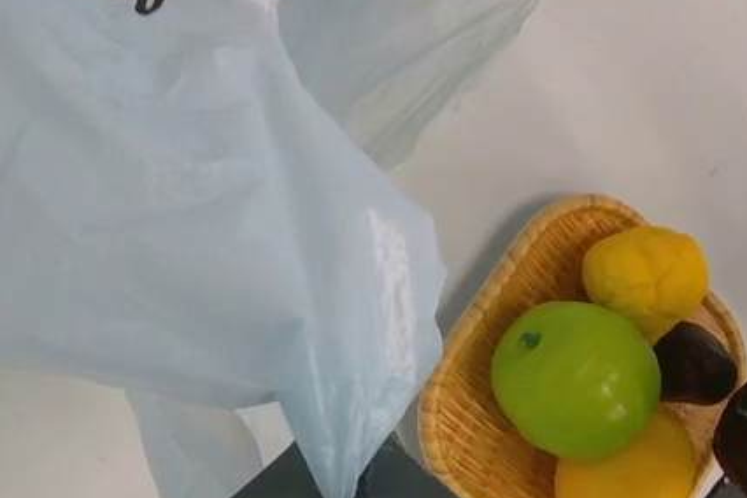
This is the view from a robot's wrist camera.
### For a 4.6 centimeters opening, is the green fruit at [577, 374] narrow enough? Reply YES or NO.
NO.

### depth of the yellow fruit at [639, 488]
35.2 centimeters.

